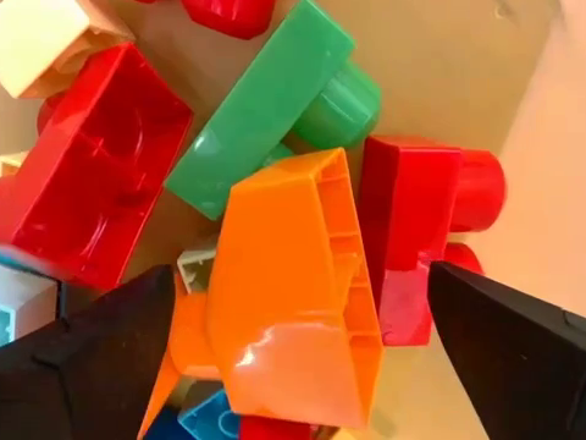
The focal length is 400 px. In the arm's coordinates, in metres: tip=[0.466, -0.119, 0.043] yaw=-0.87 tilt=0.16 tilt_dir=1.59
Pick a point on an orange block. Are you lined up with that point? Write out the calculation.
Orange block: pixel (293, 287)
Spot straight below the gripper: (311, 286)
Error right in the picture ≈ -0.004 m
Error up in the picture ≈ 0.008 m
Picture right, in the arm's axes = (cos(yaw), sin(yaw)) = (cos(-0.87), sin(-0.87)) = (0.645, -0.764)
Picture up, in the arm's axes = (-sin(yaw), cos(yaw)) = (0.764, 0.645)
Move = error right * picture right + error up * picture up = -0.004 * (0.645, -0.764) + 0.008 * (0.764, 0.645) = (0.004, 0.008) m
Goal = tip + move = (0.466, -0.119) + (0.004, 0.008) = (0.470, -0.111) m
Distance to move = sqrt(0.004^2 + 0.008^2) = 0.009 m
Lined up (within 0.02 m)? 0.009 < 0.02, so yes
